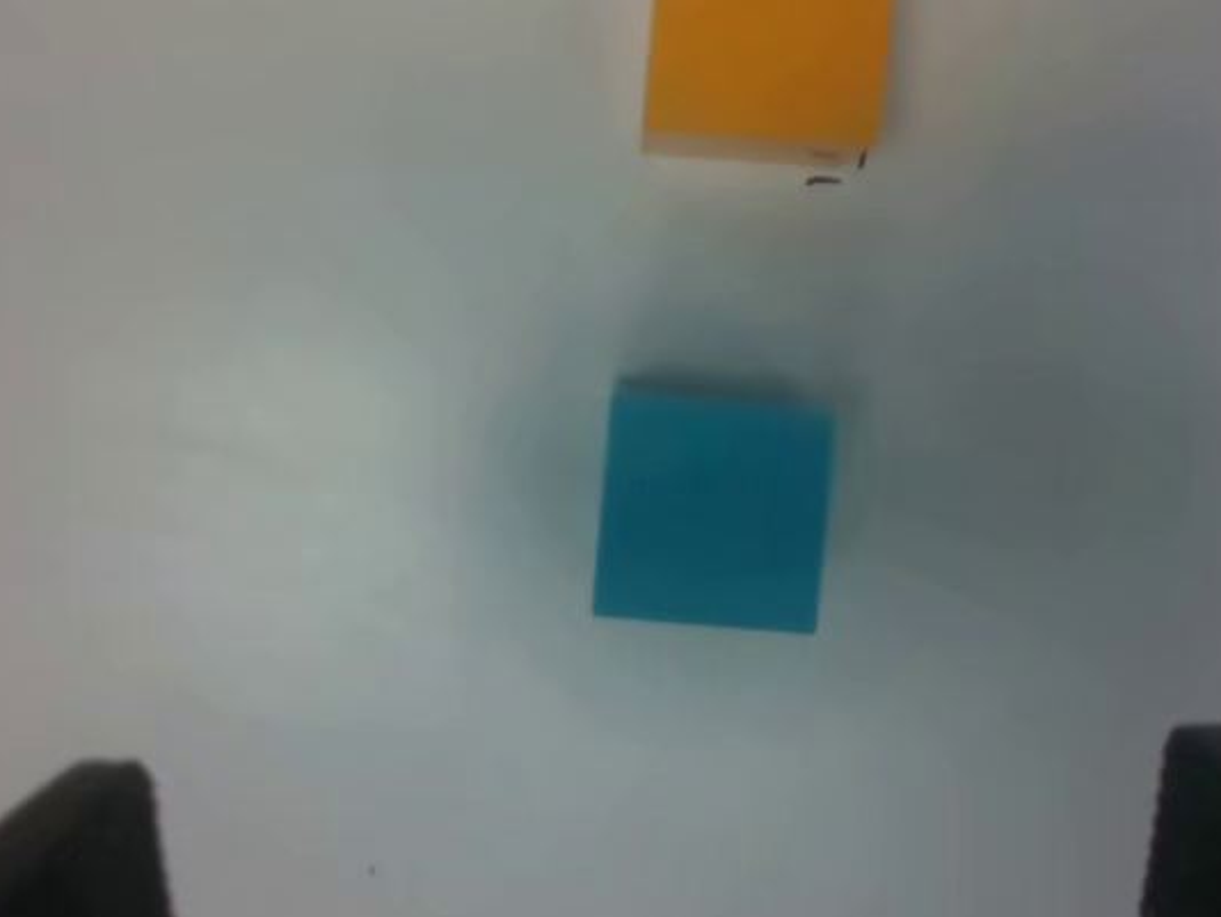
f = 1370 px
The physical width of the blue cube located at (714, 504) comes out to 4.0 cm.
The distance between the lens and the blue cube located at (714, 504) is 24.0 cm.
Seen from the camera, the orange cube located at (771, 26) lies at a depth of 22.8 cm.
